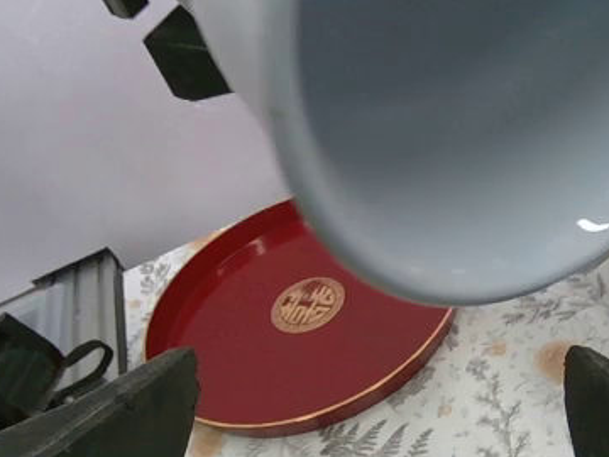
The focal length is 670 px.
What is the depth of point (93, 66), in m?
0.67
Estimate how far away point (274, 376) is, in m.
0.56
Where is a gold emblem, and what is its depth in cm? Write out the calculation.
Position in the image: (307, 307)
Opposite edges: (272, 323), (342, 288)
Apparent size = sqrt((342 - 272)^2 + (323 - 288)^2) = 78 px
Real size ≈ 7.1 cm
Depth = focal length * real size / apparent size = 670 * 7.1 / 78 = 61.0 cm
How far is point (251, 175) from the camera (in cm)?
79.2
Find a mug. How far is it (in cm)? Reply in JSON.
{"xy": [488, 58], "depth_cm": 11.7}
